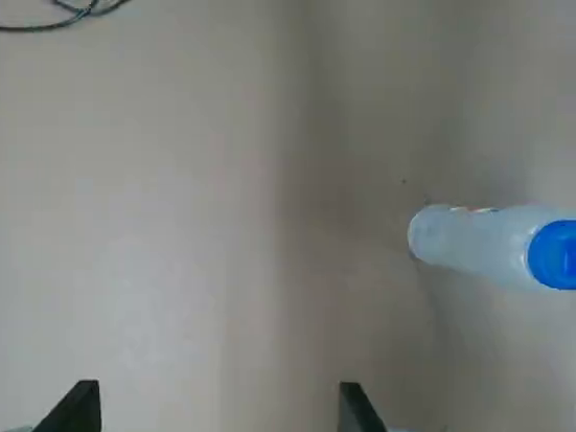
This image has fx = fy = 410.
With the gripper as reference, the blue cap sits to the right.
The blue cap lies ahead of the gripper tips, along the gripper axis, by 7.9in.
To face the blue cap head-on, the arm should shift in its camera frame up.
